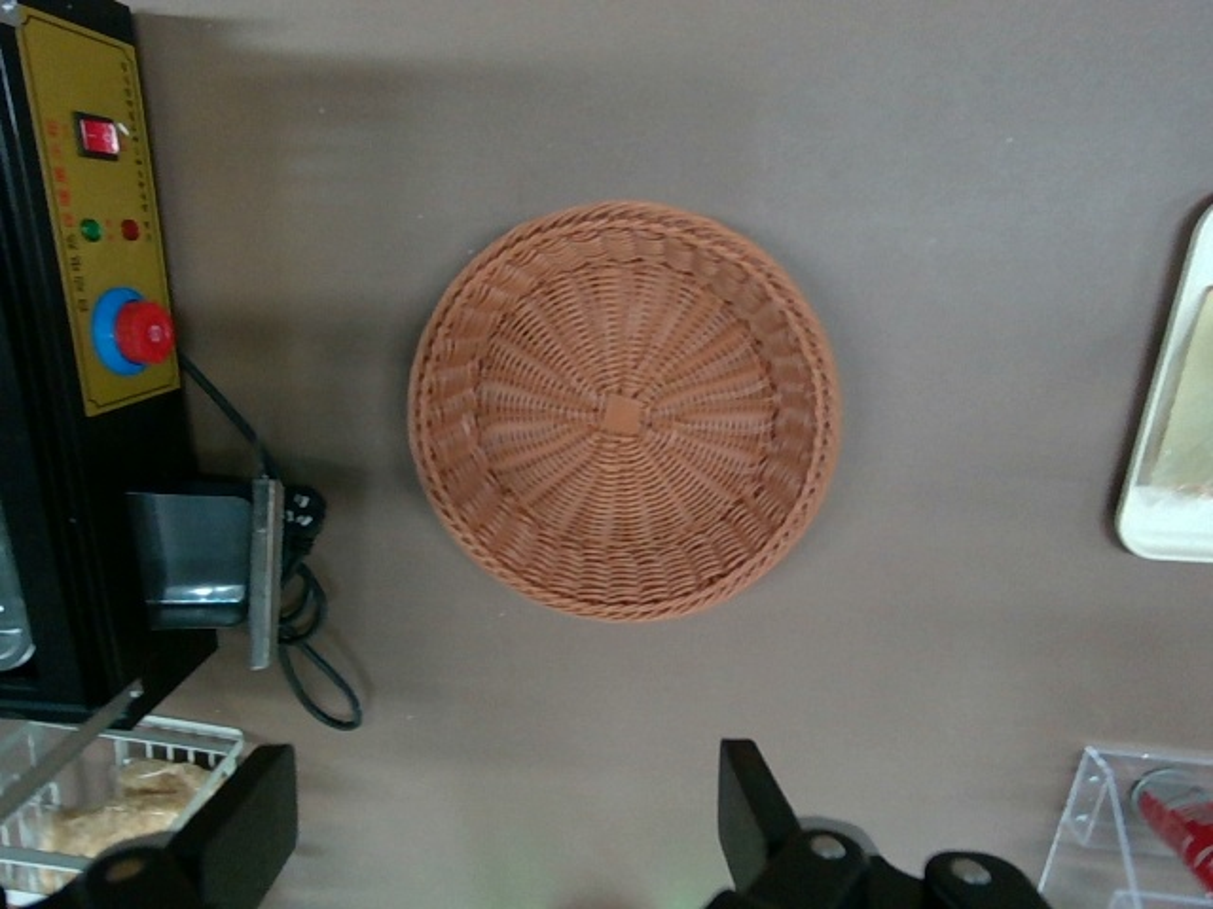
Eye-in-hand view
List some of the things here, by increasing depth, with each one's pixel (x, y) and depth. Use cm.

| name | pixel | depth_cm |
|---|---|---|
| black machine | [118, 572] | 50.7 |
| round brown wicker basket | [620, 411] | 53.8 |
| clear plastic container | [1104, 855] | 64.2 |
| bread package | [152, 794] | 65.8 |
| clear plastic container | [91, 783] | 68.5 |

